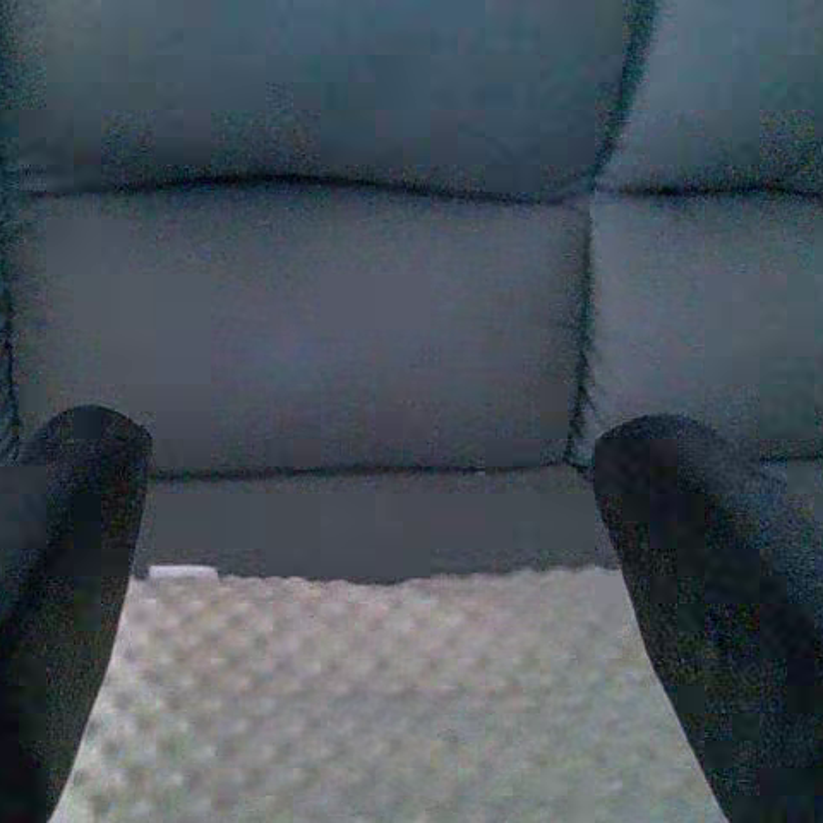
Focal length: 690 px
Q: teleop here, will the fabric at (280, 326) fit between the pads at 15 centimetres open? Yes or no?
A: No.
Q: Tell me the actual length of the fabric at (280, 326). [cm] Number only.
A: 49.6
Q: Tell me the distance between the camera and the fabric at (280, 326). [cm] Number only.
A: 57.4
